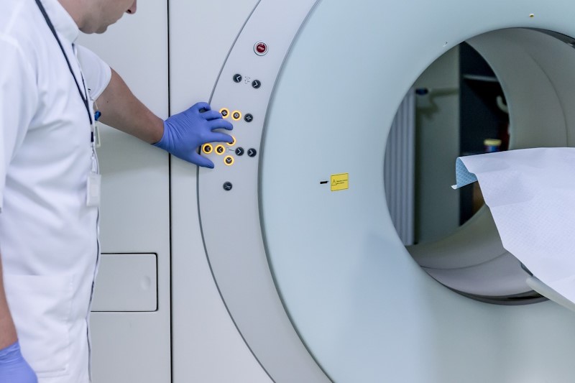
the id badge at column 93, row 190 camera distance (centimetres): 201.6
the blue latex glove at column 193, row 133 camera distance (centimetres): 213.3
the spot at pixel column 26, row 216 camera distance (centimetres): 190.5
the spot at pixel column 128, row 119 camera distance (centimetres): 213.7
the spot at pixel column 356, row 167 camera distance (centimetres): 223.2
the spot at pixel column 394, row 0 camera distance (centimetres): 217.1
